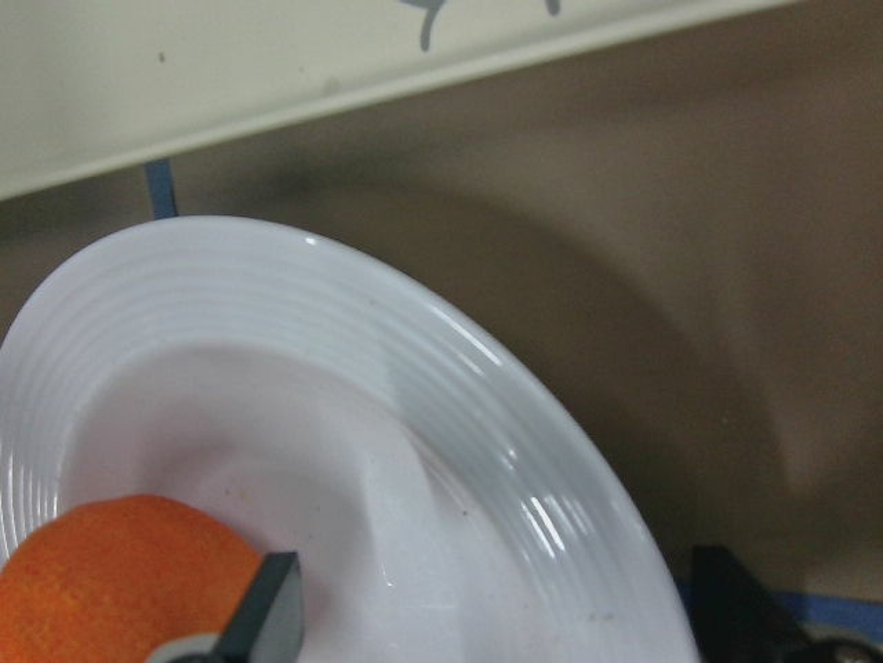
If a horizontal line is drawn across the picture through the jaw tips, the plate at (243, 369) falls above it.
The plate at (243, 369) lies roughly 81 mm from the fingertips.
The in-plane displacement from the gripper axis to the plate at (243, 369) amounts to 65 mm to the left and 48 mm up.
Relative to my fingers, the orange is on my left.
